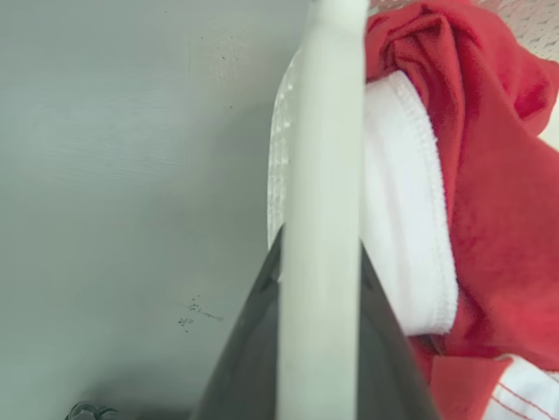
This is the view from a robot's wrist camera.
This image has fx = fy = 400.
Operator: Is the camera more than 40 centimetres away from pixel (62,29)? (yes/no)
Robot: no
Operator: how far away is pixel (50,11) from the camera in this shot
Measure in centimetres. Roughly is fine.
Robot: About 32 centimetres.
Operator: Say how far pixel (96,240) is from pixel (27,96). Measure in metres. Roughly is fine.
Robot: Approximately 0.12 metres.
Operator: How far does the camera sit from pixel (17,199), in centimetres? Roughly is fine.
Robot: Looks like 33 centimetres.
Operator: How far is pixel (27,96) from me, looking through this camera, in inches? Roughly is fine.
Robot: That's 12 inches.
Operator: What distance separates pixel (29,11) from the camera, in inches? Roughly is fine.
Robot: The camera is 12 inches from pixel (29,11).
